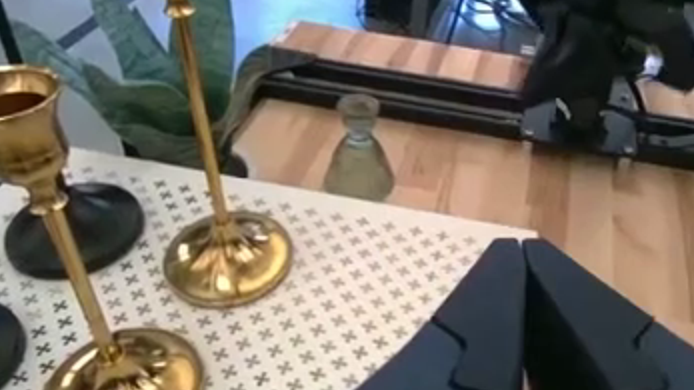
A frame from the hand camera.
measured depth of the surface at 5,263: 38.2 cm
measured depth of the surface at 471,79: 80.5 cm
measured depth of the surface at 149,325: 34.8 cm
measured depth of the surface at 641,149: 67.3 cm
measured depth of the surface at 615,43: 44.0 cm
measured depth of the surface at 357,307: 35.0 cm
